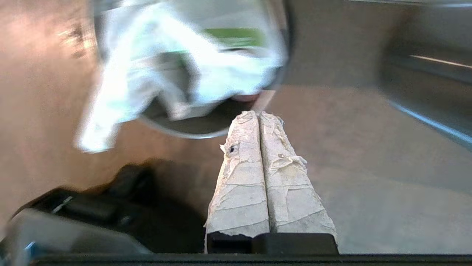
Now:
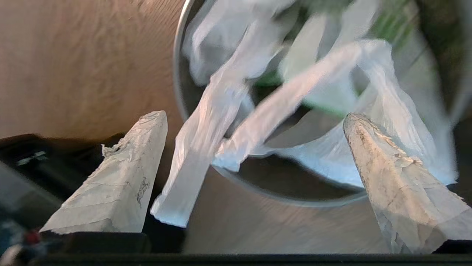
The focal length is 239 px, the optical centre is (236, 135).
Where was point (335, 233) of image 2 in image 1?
[338, 179]
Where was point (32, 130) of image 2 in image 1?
hidden
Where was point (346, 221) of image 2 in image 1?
[342, 163]
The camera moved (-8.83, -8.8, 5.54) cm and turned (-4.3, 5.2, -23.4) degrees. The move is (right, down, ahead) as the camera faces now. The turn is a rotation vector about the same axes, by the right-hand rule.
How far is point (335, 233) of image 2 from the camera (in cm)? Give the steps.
Same point in image 1: (338, 179)
Lens distortion: small
Corrected for the turn = (338, 179) rotated by (4.3, -5.2, 23.4) degrees = (292, 191)
Parallax in x = 292 − 335 = -43 px
Pixels from centre = 292 − 236 = 56 px
Depth = (focal length × move right − pixels from centre × move ahead) / parallax = (239 × (-8.83) − 56 × 5.54) / (-43) = (-2110.37 − 310.24) / (-43) = -2420.61 / (-43) = 56.3 cm
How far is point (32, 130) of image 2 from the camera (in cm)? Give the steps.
Same point in image 1: hidden, so can't triangulate
Estimated depth ≈ 69.3 cm
